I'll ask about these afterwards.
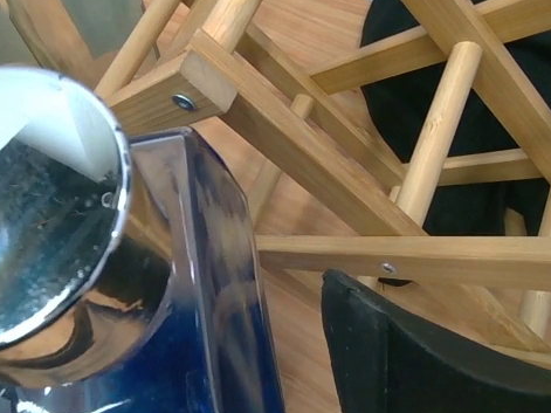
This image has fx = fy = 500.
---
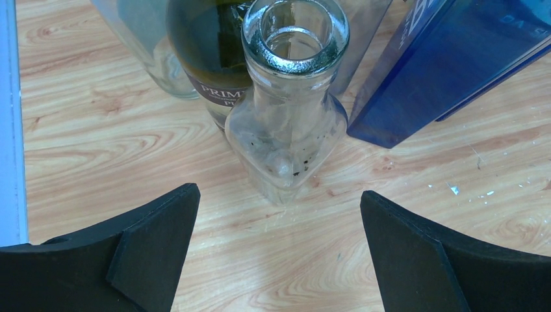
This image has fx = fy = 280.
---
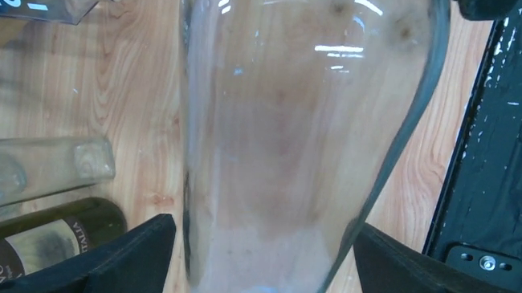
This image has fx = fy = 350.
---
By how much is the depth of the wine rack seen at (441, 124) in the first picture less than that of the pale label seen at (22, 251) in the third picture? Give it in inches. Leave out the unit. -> 2.3
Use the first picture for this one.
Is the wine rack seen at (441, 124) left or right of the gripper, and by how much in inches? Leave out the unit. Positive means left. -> -4.2
